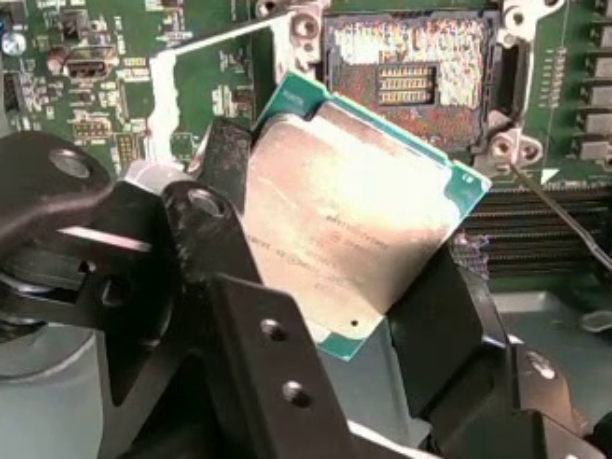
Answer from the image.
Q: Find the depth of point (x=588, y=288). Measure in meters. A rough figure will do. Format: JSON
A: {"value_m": 0.31}
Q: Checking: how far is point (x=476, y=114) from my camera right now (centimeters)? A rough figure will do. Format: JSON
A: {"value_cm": 27}
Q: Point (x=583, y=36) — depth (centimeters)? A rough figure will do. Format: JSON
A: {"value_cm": 26}
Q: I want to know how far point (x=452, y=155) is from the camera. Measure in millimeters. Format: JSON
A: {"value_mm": 275}
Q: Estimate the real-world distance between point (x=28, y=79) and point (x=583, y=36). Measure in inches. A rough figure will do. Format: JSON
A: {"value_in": 8}
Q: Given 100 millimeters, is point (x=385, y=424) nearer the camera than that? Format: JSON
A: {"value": false}
